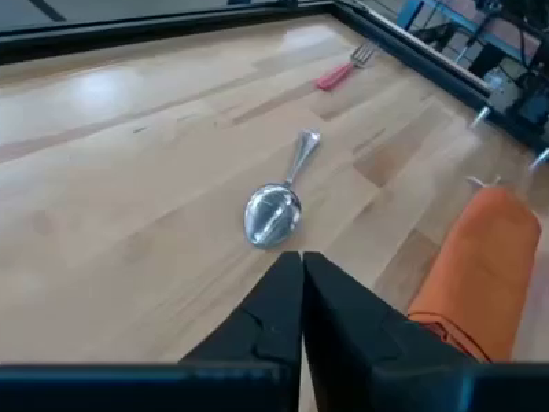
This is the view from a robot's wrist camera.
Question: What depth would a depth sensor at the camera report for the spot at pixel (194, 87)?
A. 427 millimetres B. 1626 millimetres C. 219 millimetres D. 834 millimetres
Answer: A

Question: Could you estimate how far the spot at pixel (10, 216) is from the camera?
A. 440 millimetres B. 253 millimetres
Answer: B

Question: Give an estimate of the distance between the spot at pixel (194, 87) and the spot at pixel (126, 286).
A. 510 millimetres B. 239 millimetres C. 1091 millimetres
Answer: B

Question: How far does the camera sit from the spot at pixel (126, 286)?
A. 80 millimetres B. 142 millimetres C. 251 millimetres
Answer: C

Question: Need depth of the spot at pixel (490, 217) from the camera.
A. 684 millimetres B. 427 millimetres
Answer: B

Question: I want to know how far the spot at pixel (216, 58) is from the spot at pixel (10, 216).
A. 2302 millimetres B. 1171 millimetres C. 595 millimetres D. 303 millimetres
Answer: D

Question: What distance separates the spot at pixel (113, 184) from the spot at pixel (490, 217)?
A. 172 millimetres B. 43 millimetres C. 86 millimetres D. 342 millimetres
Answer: D

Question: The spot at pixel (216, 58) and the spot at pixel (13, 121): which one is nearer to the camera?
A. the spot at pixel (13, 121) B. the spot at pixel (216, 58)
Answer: A

